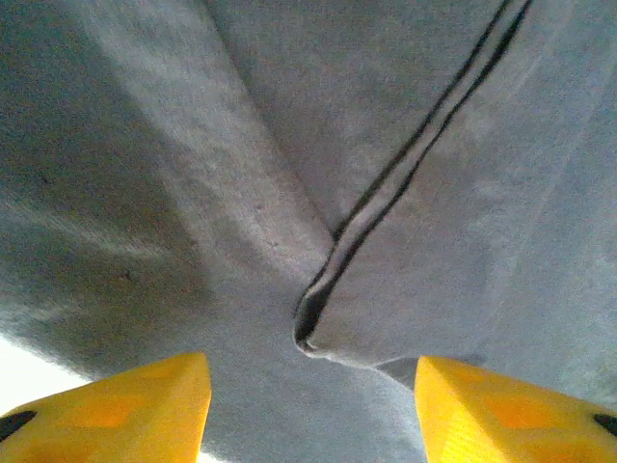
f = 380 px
measured depth of the surface at [417, 406]: 9.2 cm
the surface at [594, 198] depth (from camera): 16.1 cm
camera-nearest of the surface at [289, 68] and the surface at [360, 274]: the surface at [289, 68]
the surface at [418, 245] camera depth: 13.1 cm
the surface at [84, 138] depth (from camera): 7.7 cm
the surface at [82, 174] depth value: 8.0 cm
